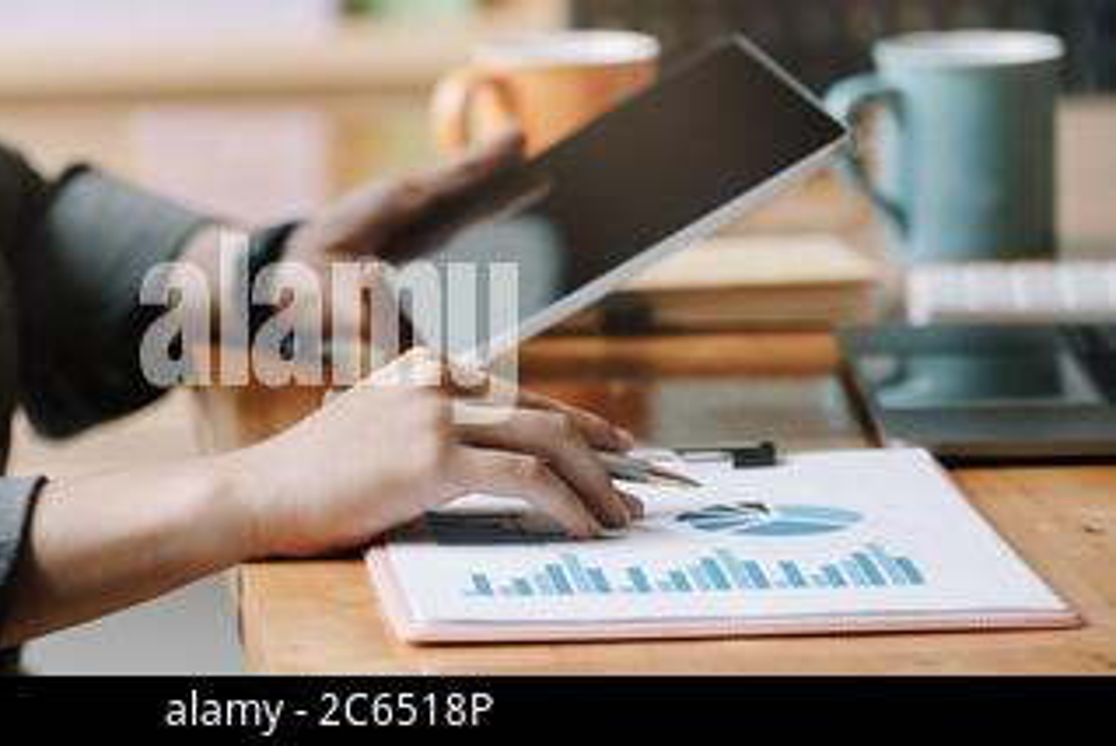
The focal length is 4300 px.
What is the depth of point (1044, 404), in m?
1.876
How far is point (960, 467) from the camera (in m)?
1.814
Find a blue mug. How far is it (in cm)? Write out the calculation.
Position in the image: (960, 141)
Endpoints: (939, 33), (984, 257)
Size in pixels = sqrt((984 - 939)**2 + (257 - 33)**2) = 228 px
Actual size ~ 11.2 cm
Distance from the camera = focal length * actual size / size in pixels = 4300 * 11.2 / 228 = 211.2 cm
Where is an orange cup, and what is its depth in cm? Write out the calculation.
Position in the image: (540, 85)
Endpoints: (435, 117), (659, 50)
Size in pixels = sqrt((659 - 435)**2 + (117 - 50)**2) = 234 px
Actual size ~ 11.8 cm
Distance from the camera = focal length * actual size / size in pixels = 4300 * 11.8 / 234 = 216.8 cm
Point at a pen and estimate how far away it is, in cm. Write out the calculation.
Position in the image: (641, 471)
Endpoints: (599, 457), (697, 485)
Size in pixels = sqrt((697 - 599)**2 + (485 - 457)**2) = 102 px
Actual size ~ 4.2 cm
Distance from the camera = focal length * actual size / size in pixels = 4300 * 4.2 / 102 = 177.1 cm
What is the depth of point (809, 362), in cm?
201.5
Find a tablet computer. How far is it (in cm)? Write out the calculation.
Position in the image: (624, 197)
Endpoints: (414, 327), (802, 89)
Size in pixels = sqrt((802 - 414)**2 + (327 - 89)**2) = 455 px
Actual size ~ 20.5 cm
Distance from the camera = focal length * actual size / size in pixels = 4300 * 20.5 / 455 = 193.7 cm
